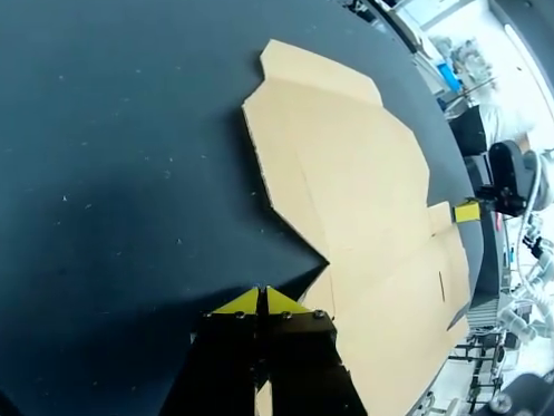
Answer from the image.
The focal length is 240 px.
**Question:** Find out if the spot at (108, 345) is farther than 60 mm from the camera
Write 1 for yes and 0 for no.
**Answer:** 1

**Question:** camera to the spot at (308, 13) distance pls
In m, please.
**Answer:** 0.256 m

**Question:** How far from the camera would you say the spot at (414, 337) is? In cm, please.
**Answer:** 18.5 cm

